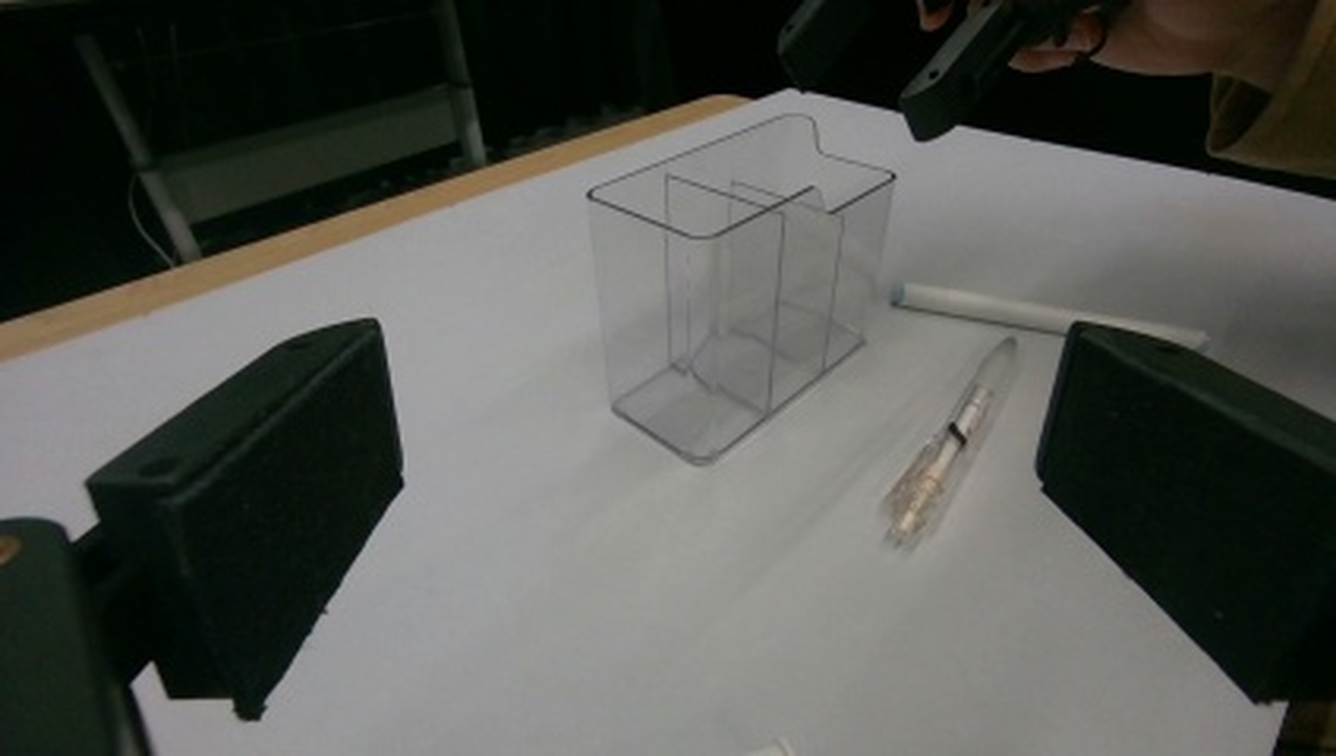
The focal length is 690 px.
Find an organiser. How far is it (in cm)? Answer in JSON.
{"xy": [742, 285], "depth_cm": 24.2}
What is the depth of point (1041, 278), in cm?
38.8
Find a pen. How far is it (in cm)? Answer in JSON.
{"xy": [953, 452], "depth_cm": 27.4}
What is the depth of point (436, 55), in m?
1.94
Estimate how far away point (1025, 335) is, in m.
0.35
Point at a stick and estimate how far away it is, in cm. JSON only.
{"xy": [1047, 313], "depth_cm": 34.2}
